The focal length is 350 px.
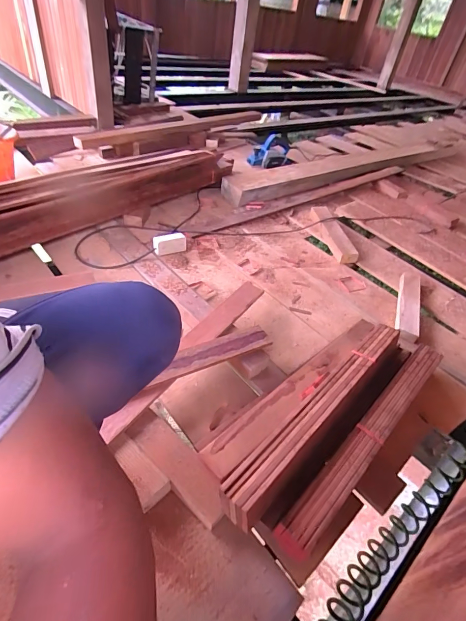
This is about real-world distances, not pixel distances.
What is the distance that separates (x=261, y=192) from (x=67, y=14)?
3.999 feet

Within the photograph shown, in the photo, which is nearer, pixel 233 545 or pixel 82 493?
pixel 82 493

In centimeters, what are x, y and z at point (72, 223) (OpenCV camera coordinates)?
(-49.9, -27.2, 108.9)

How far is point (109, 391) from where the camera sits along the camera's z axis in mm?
425

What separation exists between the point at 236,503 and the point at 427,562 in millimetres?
310

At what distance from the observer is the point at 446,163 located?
2.200 m

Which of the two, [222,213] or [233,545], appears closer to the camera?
[233,545]

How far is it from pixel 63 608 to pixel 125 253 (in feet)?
3.521

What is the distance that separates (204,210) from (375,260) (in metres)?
0.730

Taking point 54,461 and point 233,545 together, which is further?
point 233,545

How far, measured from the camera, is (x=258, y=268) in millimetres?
1222

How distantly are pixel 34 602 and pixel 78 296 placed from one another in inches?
10.66

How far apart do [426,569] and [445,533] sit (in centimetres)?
7.1

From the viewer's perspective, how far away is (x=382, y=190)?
182.6 centimetres

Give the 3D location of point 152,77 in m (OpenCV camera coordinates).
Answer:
(-0.529, -1.535, 2.299)

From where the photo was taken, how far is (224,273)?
1.191m

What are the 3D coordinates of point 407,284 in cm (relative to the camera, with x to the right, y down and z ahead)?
(59.8, -8.8, 119.5)

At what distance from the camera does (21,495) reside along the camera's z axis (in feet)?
0.614

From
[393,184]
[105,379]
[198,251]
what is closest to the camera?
[105,379]

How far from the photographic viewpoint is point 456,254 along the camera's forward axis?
143.9 centimetres

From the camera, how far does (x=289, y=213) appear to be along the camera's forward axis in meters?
1.536

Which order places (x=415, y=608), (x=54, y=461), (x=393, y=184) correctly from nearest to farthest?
(x=54, y=461) → (x=415, y=608) → (x=393, y=184)

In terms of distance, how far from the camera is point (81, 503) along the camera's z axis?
20.9 cm
